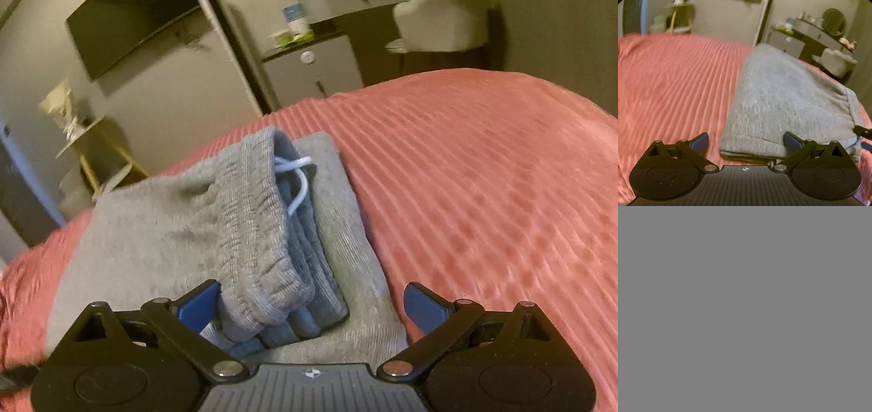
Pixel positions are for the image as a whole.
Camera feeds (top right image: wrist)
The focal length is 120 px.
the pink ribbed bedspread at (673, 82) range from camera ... 0.241 metres.
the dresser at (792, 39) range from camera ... 1.157 metres.
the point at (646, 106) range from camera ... 0.177 metres.
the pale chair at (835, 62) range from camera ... 1.010 metres.
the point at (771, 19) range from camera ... 1.315 metres.
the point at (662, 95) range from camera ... 0.208 metres.
